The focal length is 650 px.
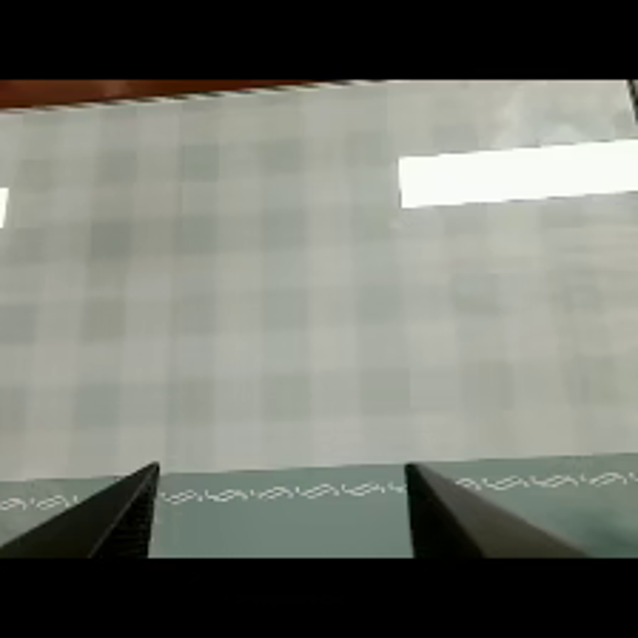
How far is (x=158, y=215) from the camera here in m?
0.614

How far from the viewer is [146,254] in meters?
0.599

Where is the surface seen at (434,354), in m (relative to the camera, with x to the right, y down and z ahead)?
(0.130, 0.000, 0.538)

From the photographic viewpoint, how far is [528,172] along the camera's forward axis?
59.5 cm

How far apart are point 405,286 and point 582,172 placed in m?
0.196

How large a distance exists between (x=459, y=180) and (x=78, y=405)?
0.395m

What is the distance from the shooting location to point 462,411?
1.699 ft

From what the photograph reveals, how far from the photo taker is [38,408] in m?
0.554

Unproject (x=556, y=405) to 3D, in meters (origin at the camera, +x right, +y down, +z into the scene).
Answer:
(0.219, 0.040, 0.512)

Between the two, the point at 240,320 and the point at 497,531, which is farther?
the point at 240,320

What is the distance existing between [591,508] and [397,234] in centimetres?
27.2

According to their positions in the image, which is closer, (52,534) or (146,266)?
(52,534)

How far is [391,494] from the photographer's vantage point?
50.0cm

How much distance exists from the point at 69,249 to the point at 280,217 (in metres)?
0.199

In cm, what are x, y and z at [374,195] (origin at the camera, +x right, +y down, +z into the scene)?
(9.0, -14.7, 60.1)

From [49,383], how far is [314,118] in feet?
1.161

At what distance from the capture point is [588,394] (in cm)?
51.3

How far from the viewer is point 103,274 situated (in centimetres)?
59.6

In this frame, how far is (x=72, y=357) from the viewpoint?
22.37 inches

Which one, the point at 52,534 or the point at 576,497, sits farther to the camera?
the point at 576,497

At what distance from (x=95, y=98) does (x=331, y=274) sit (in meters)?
0.323
